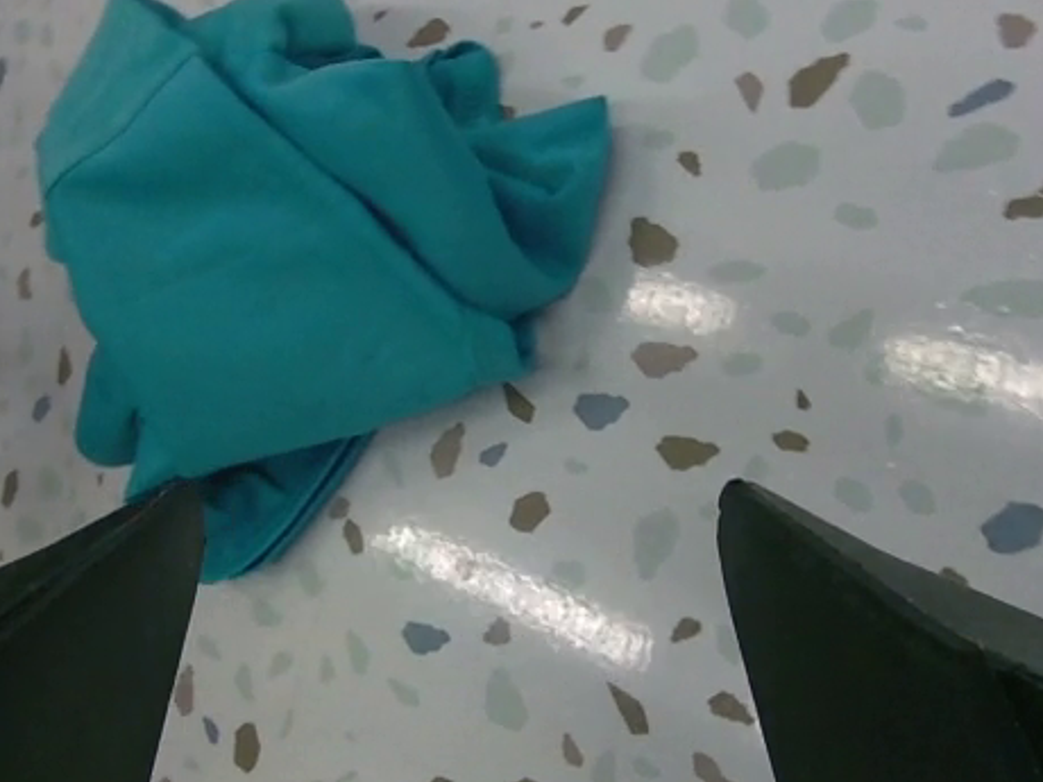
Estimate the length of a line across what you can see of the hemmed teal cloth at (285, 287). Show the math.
Actual size: about 16.7 cm
Opposite edges: (39, 176), (498, 383)
Apparent size = sqrt((498 - 39)^2 + (383 - 176)^2) = 504 px
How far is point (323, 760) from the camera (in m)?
0.331
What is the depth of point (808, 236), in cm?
26.5
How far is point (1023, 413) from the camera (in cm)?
23.0
